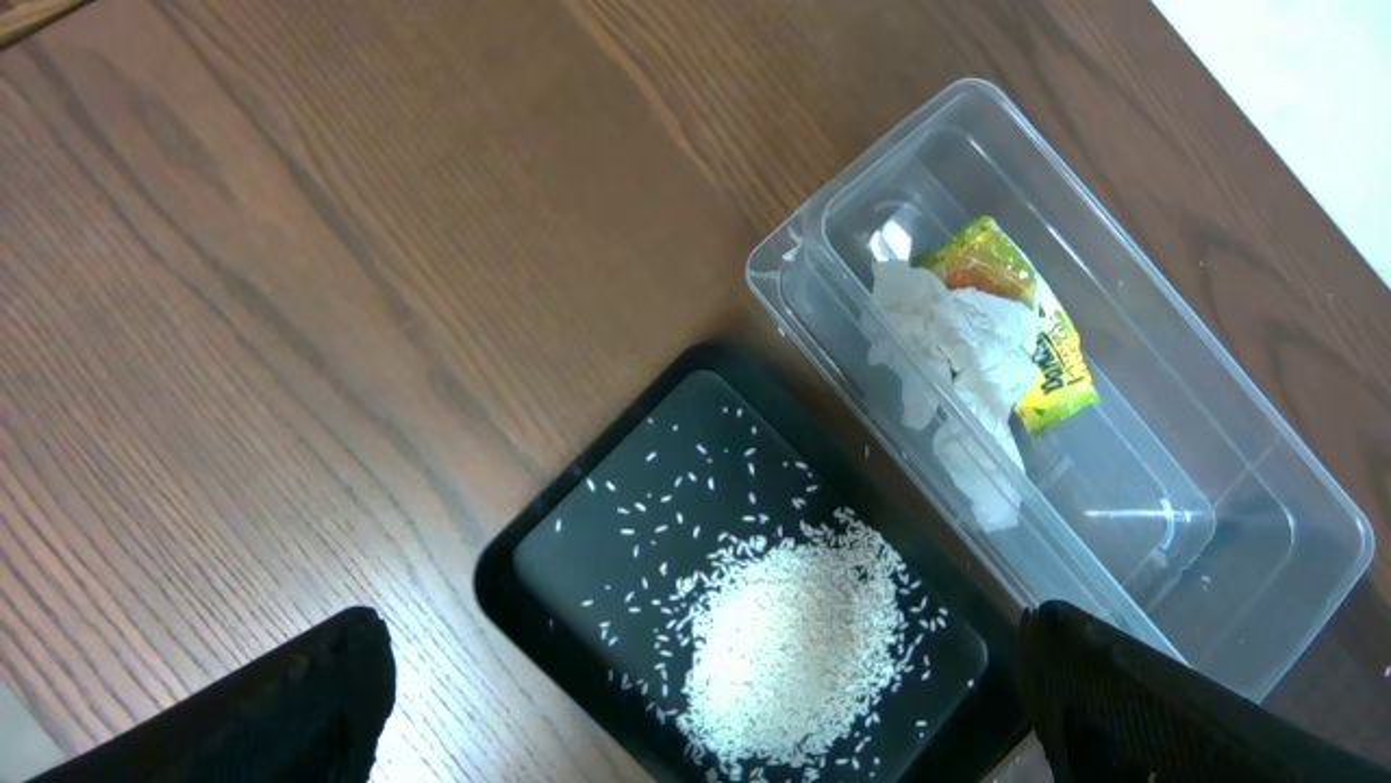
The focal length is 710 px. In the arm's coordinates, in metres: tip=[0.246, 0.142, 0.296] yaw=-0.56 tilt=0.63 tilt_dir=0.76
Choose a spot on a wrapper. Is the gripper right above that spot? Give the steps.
Wrapper: pixel (1059, 373)
Where the gripper would land: (598, 533)
Offset right in the image ≈ 0.258 m
Offset up in the image ≈ 0.092 m
Image right, in the arm's axes = (cos(yaw), sin(yaw)) = (cos(-0.56), sin(-0.56)) = (0.847, -0.531)
Image up, in the arm's axes = (-sin(yaw), cos(yaw)) = (0.531, 0.847)
Move = offset right × image right + offset up × image up = 0.258 × (0.847, -0.531) + 0.092 × (0.531, 0.847) = (0.267, -0.059) m
New position = tip + move = (0.246, 0.142) + (0.267, -0.059) = (0.513, 0.083) m
Distance to move = √(0.267² + (-0.059)²) = 0.273 m
Lined up (within 0.02 m)? 0.273 ≥ 0.02, so no
